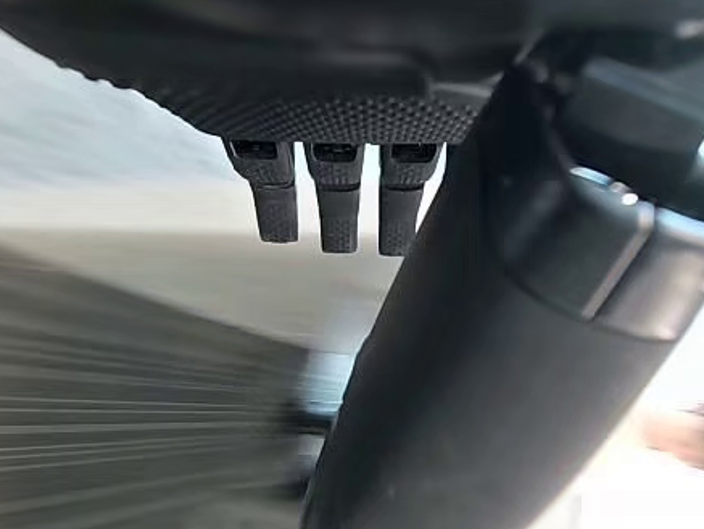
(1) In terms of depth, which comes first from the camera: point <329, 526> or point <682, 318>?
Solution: Point <682, 318>
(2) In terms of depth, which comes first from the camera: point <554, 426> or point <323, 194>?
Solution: Point <554, 426>
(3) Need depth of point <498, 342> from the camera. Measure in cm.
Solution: 5 cm
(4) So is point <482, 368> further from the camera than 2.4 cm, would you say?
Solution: Yep
